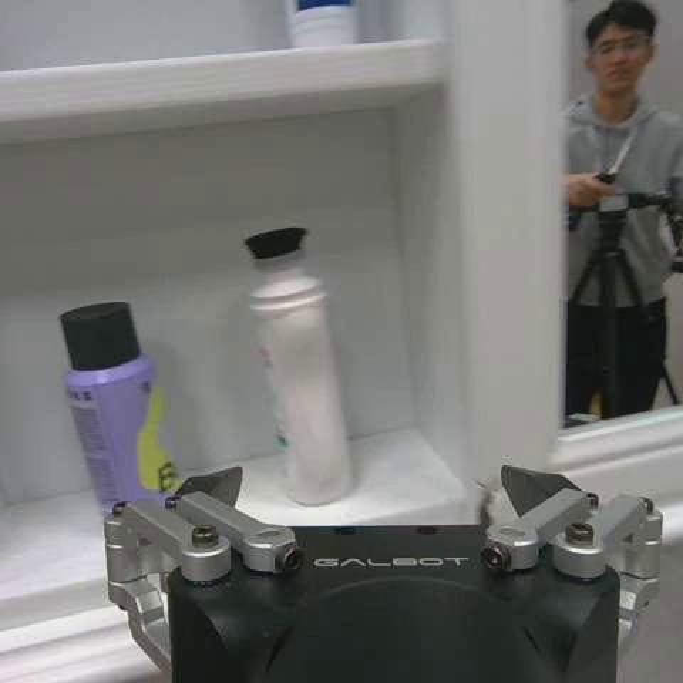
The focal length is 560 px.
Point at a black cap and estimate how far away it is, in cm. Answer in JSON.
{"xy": [100, 333], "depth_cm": 26.1}
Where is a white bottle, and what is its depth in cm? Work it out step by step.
Pixel: (289, 302)
Edge pixels: (275, 231), (327, 502)
Apparent size = √((327 − 275)² + (502 − 231)²) = 276 px
Real size ≈ 14.5 cm
Depth = focal length × real size / apparent size = 560 × 14.5 / 276 = 29.4 cm
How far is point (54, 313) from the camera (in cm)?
30.6
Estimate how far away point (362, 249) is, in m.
0.334
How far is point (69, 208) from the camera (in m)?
0.293
